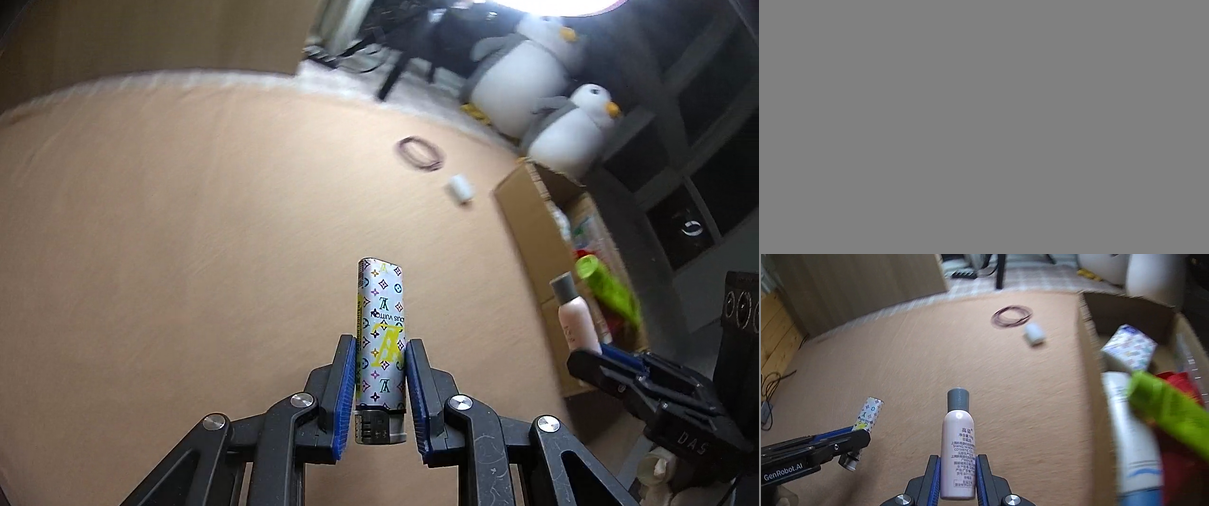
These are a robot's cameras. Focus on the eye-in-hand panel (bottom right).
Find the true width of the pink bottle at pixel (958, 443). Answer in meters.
Around 0.019 m
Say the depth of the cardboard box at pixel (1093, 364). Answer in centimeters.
Around 15.0 cm
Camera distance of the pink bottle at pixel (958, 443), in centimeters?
Around 11.5 cm
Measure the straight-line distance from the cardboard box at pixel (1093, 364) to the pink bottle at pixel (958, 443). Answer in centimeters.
Around 14.0 cm
